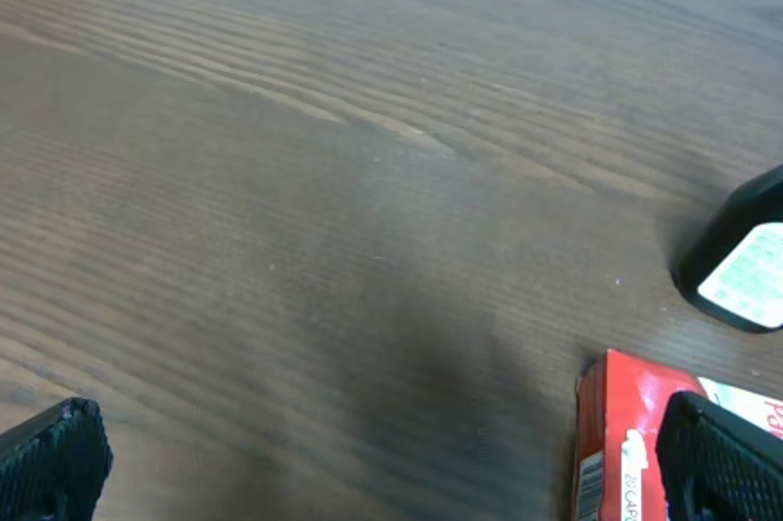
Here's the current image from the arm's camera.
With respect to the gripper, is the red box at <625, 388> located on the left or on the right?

Should be right.

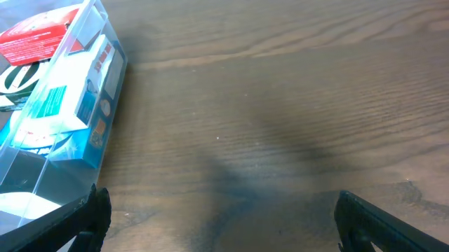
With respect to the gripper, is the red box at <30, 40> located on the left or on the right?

Should be left.

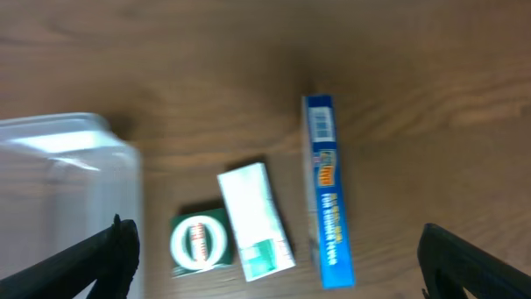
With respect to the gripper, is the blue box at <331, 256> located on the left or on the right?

Should be right.

